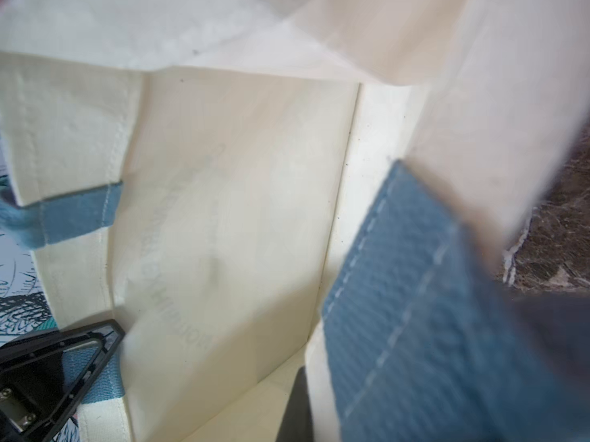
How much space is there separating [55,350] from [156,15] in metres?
0.207

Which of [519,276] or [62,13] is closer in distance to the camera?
[62,13]

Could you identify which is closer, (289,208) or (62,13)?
(62,13)

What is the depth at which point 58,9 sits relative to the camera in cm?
6.5

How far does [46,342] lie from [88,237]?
0.091 meters

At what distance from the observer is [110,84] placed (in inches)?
3.54

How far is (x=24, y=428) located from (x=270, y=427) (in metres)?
0.160

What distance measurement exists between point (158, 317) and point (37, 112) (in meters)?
0.145

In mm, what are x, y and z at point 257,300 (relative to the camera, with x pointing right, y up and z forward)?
(-32, -65, 243)

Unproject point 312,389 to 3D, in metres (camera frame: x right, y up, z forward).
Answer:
(0.005, -0.041, 0.071)

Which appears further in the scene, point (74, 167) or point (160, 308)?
point (160, 308)

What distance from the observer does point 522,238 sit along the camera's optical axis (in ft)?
0.769

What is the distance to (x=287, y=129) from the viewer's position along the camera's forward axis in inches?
7.43

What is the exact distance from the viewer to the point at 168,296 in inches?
7.71

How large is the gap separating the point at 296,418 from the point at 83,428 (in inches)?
8.66

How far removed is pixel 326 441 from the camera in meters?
0.061

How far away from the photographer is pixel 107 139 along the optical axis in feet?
0.352

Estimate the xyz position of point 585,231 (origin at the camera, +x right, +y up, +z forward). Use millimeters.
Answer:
(238, -8, 201)

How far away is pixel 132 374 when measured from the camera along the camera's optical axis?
0.201m

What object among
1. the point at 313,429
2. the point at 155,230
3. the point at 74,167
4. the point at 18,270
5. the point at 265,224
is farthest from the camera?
the point at 18,270

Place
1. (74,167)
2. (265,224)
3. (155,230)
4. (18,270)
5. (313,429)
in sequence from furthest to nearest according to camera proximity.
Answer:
(18,270)
(265,224)
(155,230)
(74,167)
(313,429)

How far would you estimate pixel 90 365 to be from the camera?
0.189 metres

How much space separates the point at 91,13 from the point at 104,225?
100mm
